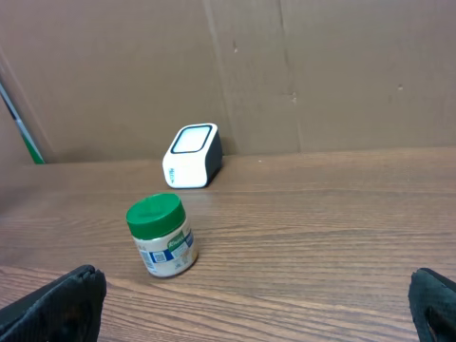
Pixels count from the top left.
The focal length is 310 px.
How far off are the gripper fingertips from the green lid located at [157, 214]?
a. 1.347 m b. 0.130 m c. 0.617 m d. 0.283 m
d

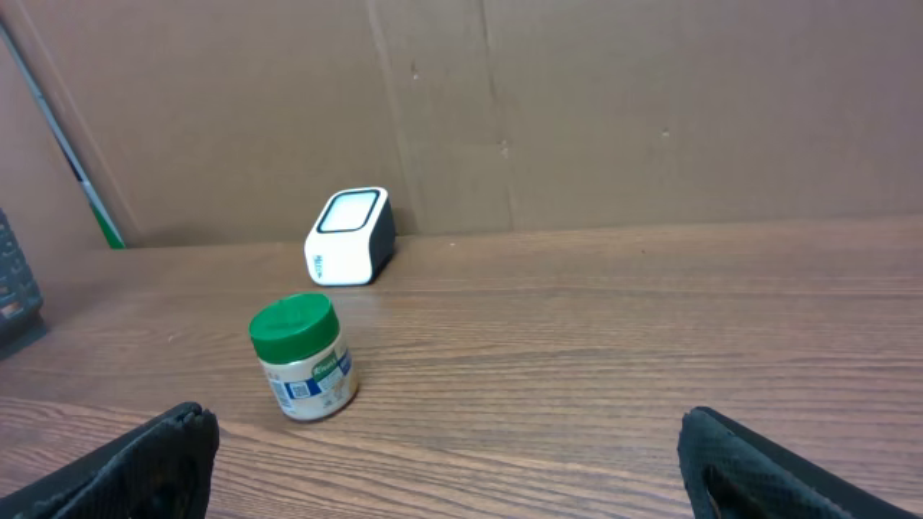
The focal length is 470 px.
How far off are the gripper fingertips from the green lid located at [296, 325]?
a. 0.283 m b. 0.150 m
a

